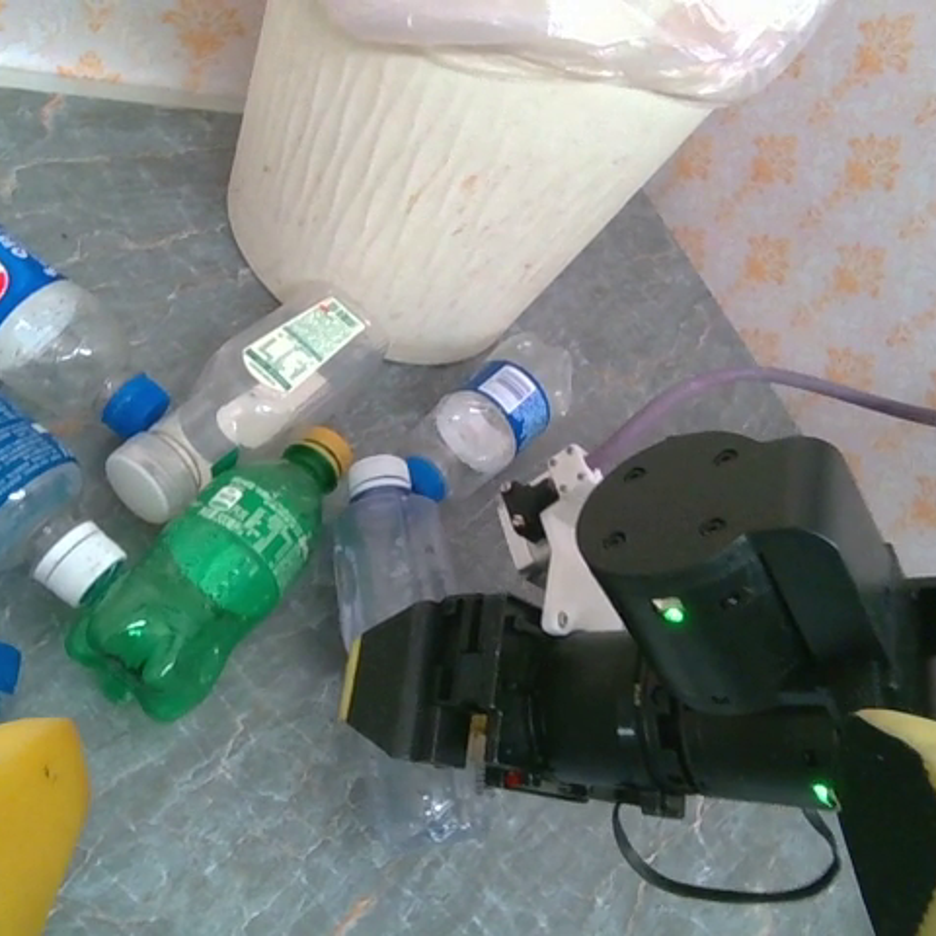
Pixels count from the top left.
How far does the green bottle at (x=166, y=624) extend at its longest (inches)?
I make the green bottle at (x=166, y=624) about 6.4in.

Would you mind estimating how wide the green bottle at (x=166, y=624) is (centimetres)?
Just about 5.8cm.

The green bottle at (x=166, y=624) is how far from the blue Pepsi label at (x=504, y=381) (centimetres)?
Just about 24.3cm.

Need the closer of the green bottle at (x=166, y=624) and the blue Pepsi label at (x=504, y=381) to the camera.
The green bottle is the nearer one.

